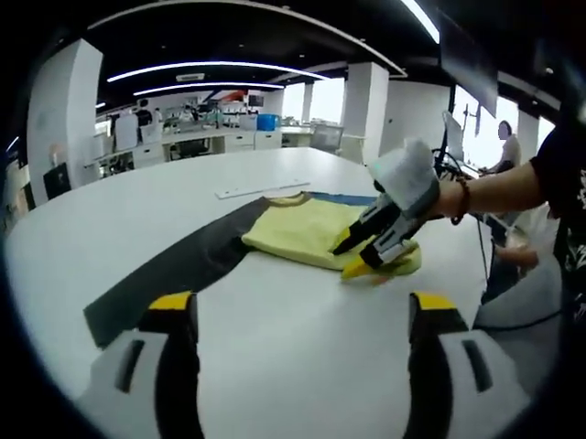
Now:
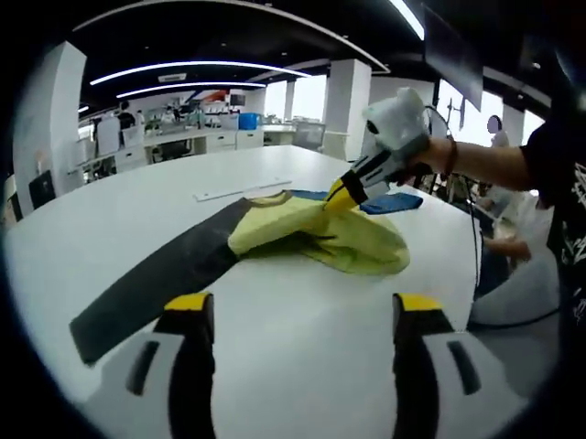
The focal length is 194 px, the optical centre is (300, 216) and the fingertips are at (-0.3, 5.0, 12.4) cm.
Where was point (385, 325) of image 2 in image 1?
[399, 324]
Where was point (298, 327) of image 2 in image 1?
[310, 322]
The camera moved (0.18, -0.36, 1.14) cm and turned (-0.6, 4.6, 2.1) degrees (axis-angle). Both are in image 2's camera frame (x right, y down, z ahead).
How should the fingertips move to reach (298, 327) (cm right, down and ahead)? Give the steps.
Match in image 1: (310, 322)
Lens distortion: too large to triangulate
Estimated depth: about 19.2 cm
Right of the camera: about -0.3 cm
Down from the camera: about 12.6 cm
From the fingertips = (right, down, depth) - fingertips = (-0.3, 12.6, 19.2) - (-0.3, 5.0, 12.4) = (0.0, 7.6, 6.8) cm
Between the fingers? no
